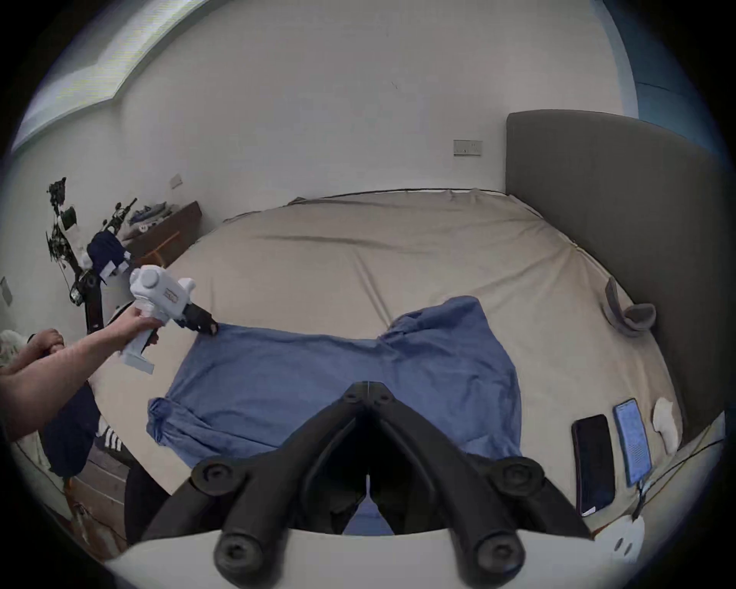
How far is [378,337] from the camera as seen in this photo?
0.383 meters

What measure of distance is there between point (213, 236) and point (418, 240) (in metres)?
1.211

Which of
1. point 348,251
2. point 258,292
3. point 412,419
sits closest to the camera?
point 412,419

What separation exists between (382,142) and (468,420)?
4.257 feet

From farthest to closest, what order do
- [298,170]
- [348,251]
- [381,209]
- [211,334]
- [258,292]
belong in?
[298,170], [381,209], [348,251], [258,292], [211,334]

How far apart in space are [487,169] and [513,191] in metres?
0.207

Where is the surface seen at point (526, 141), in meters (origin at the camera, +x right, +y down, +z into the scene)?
(0.763, -0.740, 0.689)

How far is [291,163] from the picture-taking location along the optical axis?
1148 mm

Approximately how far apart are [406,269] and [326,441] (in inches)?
19.44

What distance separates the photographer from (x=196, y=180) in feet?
3.924

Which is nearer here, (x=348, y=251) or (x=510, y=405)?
(x=510, y=405)

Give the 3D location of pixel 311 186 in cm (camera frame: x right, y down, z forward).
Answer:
(-35.8, -68.9, 124.3)

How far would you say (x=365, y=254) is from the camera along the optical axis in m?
0.616

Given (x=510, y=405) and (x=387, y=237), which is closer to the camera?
(x=510, y=405)

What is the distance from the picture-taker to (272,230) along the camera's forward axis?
3.022ft

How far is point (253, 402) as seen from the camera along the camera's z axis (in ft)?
0.982

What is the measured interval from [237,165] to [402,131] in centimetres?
109.4

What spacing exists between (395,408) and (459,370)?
26.8 centimetres

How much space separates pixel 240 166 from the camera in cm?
115.4

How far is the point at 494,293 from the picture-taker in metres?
0.428

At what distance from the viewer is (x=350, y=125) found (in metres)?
0.983

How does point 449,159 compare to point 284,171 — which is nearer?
point 449,159

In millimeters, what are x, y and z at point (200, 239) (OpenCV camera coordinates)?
(-1104, -370, 1136)
